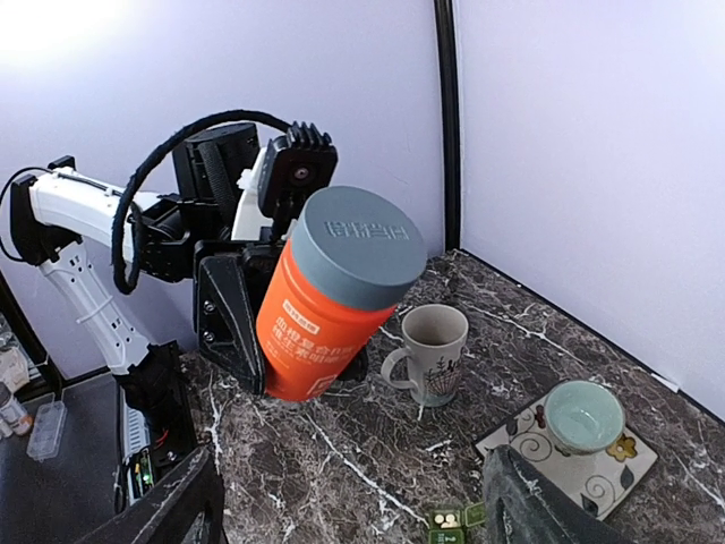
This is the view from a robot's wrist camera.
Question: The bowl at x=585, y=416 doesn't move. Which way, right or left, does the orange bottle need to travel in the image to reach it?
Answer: right

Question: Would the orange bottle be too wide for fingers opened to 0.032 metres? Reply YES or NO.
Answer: YES

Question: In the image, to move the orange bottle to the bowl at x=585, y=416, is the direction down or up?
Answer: down

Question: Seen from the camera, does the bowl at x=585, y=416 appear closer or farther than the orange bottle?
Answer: farther

